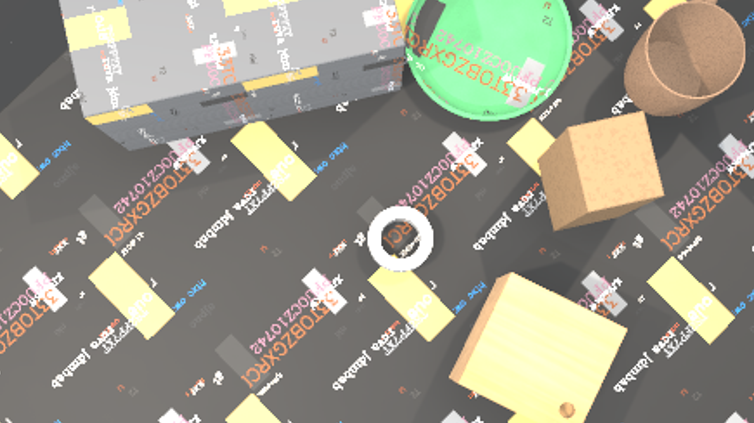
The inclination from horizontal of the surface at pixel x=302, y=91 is 90°.
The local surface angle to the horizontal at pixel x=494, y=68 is 0°.
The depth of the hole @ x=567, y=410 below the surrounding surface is 10 millimeters.
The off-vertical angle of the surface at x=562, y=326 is 90°.
